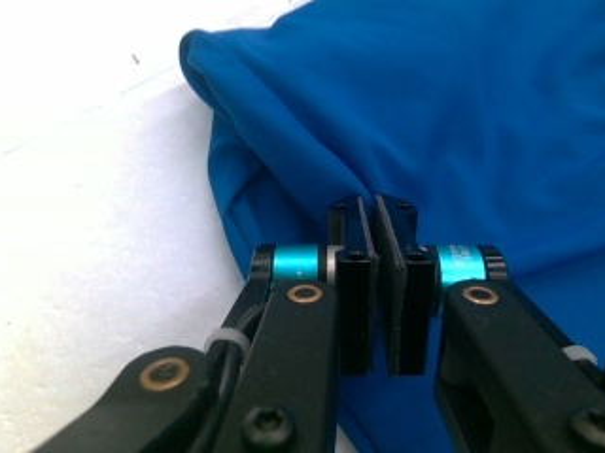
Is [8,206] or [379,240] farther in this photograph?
[8,206]

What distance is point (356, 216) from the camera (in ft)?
0.32

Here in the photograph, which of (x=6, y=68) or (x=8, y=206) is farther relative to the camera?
(x=6, y=68)

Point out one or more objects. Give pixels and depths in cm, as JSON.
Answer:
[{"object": "garment", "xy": [518, 123], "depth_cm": 14.7}]

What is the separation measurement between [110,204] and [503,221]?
0.12 meters

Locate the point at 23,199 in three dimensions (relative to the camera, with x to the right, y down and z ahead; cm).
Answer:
(-8.7, -0.9, 13.4)

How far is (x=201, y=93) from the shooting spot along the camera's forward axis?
13.1 cm

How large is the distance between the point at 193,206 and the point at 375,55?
0.08 metres

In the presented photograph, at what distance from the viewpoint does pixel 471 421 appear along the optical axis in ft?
0.22

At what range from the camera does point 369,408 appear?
0.10 m

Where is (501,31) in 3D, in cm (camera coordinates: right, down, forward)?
(8.1, -7.9, 15.9)

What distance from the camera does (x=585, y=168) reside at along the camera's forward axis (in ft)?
0.45

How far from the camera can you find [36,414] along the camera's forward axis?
0.11 meters

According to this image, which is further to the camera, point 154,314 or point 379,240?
point 154,314

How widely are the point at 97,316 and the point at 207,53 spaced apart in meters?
0.08

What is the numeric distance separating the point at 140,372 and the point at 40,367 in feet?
0.24

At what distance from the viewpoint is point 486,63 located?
152 mm

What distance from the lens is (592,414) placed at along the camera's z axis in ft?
0.15
